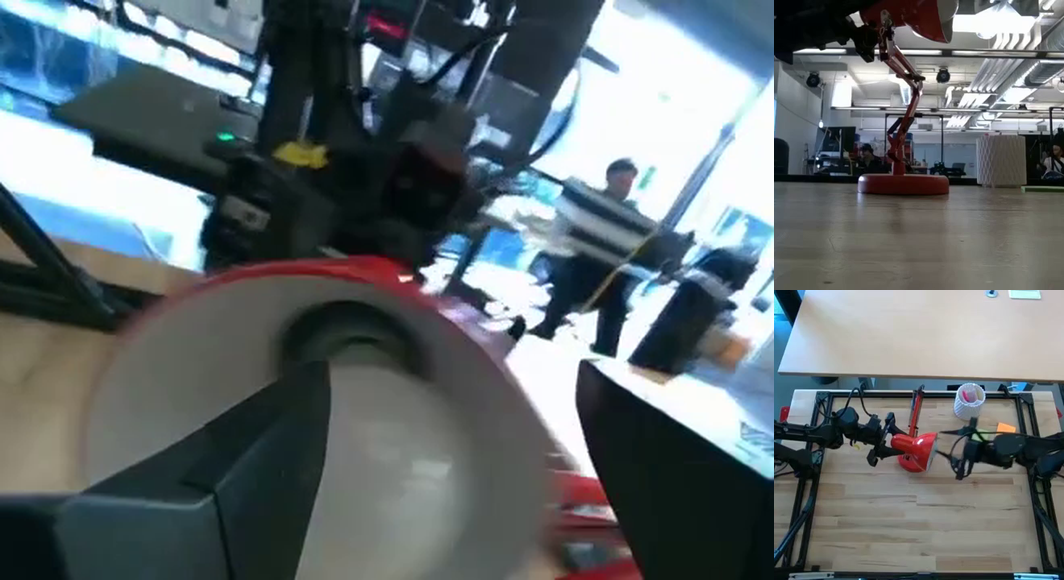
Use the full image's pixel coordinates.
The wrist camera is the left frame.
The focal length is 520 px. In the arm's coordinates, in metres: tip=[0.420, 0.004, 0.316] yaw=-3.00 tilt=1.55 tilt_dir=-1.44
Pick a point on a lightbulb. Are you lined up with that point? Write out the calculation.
Lightbulb: pixel (400, 443)
Going straight down, the gripper lands at: (360, 557)
Gap right in the image ≈ 0.001 m
Gap up in the image ≈ 0.018 m
Image right, in the arm's axes = (cos(yaw), sin(yaw)) = (cos(-3.00), sin(-3.00)) = (-0.990, -0.141)
Image up, in the arm's axes = (-sin(yaw), cos(yaw)) = (0.141, -0.990)
Move = gap right * image right + gap up * image up = 0.001 * (-0.990, -0.141) + 0.018 * (0.141, -0.990) = (0.002, -0.018) m
Goal = tip + move = (0.420, 0.004) + (0.002, -0.018) = (0.422, -0.014) m
Length of the move = sqrt(0.002^2 + (-0.018)^2) = 0.018 m
Lined up (within 0.02 m)? 0.018 < 0.02, so yes
